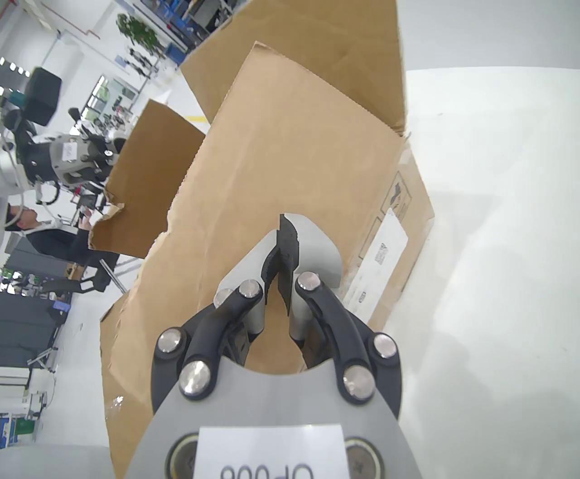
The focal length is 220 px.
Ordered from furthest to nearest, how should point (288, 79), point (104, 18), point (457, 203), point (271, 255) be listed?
point (104, 18) → point (457, 203) → point (288, 79) → point (271, 255)

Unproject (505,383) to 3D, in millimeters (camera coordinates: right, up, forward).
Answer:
(206, -141, 175)

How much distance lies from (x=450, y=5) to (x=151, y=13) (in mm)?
4764

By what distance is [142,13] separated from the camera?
3477 millimetres

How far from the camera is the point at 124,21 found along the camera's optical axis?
3.71 meters

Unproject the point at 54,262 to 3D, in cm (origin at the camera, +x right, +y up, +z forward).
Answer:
(-339.7, -49.7, 303.8)

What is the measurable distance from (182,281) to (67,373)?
14.728 ft

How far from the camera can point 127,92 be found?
16.516ft

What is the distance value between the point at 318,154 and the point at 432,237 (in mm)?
210

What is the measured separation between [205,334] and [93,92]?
6935 mm

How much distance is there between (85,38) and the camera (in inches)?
165.51

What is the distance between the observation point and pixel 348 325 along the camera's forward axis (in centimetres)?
7.1

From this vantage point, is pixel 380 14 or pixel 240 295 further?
pixel 380 14

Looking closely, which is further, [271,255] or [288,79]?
[288,79]

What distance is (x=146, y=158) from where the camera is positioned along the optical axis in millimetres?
312

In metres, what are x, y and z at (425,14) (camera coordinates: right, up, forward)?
(0.851, 1.280, 1.159)

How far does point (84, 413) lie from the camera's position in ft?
6.88

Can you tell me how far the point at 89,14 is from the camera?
3888 millimetres

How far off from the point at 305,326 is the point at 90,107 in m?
6.80

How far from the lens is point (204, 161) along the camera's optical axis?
123 millimetres

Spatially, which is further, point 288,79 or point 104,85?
point 104,85

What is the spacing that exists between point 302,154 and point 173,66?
20.517 ft

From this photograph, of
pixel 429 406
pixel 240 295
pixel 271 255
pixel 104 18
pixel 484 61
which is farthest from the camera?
pixel 104 18
